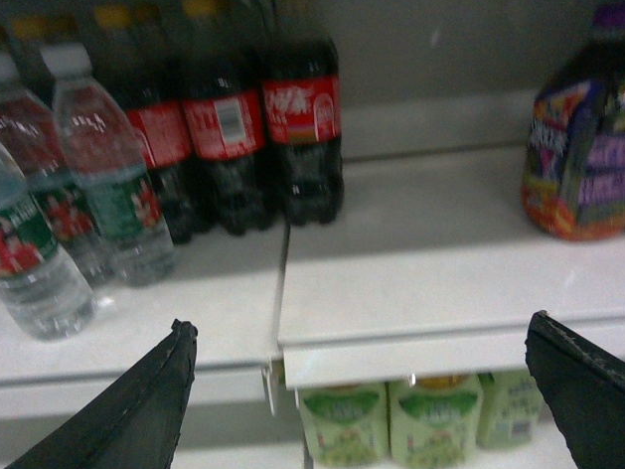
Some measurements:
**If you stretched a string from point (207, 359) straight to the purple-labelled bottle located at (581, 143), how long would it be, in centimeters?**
36.0 centimeters

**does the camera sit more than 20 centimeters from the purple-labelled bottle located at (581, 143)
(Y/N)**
Y

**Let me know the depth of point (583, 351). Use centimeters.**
7.9 centimeters

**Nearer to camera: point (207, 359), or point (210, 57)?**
point (207, 359)

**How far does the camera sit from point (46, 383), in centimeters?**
32.6 centimeters

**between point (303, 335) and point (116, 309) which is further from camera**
point (116, 309)

